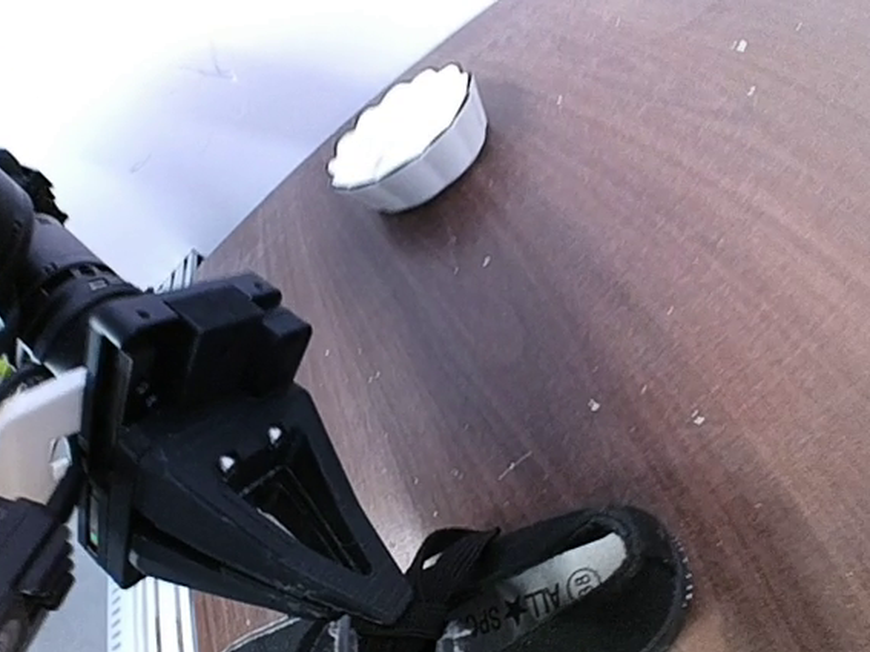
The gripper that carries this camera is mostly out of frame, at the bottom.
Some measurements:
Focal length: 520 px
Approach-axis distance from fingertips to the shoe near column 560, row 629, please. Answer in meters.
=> 0.022 metres more.
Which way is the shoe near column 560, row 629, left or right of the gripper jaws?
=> My answer: right.
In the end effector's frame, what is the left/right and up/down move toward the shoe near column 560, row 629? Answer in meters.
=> The gripper should go 0.045 metres right and 0.028 metres down.
